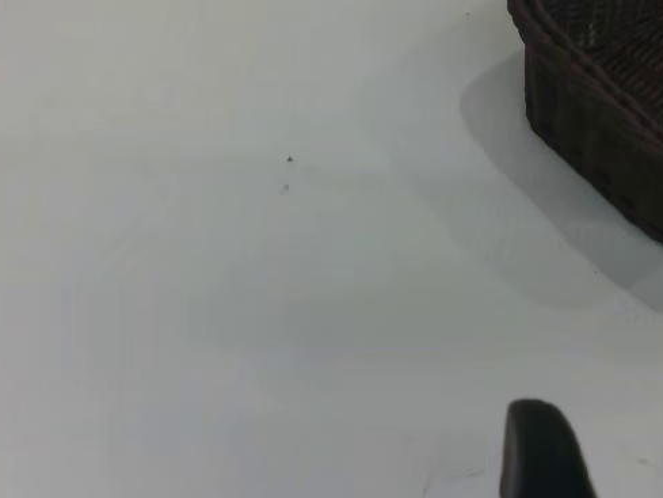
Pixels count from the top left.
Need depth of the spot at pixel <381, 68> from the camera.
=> Roughly 21.0 inches from the viewpoint.
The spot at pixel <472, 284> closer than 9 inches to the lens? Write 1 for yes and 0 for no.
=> 0
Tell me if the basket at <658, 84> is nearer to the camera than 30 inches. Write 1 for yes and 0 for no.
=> 1
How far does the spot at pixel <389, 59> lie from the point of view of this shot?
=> I'd estimate 21.2 inches.
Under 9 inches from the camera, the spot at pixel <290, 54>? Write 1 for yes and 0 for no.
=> 0
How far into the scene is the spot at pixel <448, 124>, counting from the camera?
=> Its depth is about 20.2 inches.
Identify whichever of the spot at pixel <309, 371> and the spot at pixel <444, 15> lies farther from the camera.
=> It would be the spot at pixel <444, 15>.
